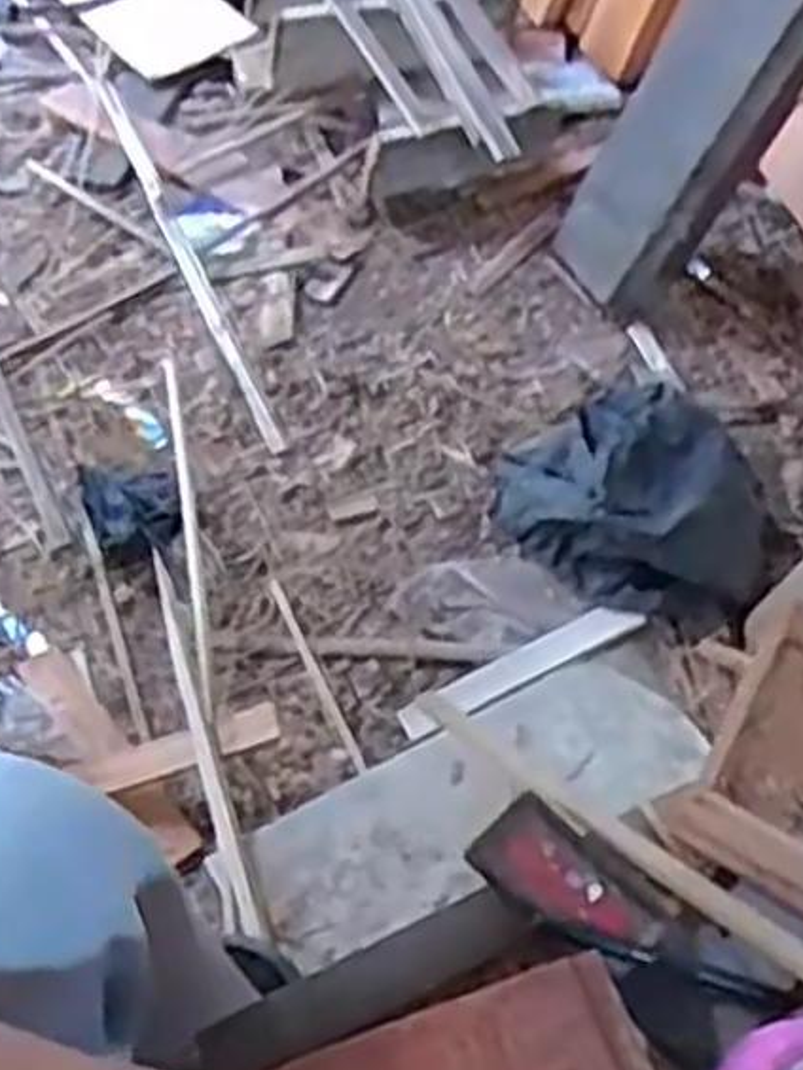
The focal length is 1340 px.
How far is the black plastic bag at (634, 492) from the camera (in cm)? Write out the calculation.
Edges: (491, 519), (774, 519)
Physical size: about 22.2 cm
Size in the image = 774 - 491 = 283 px
Distance = focal length * physical size / size in the image = 1340 * 22.2 / 283 = 105.1 cm
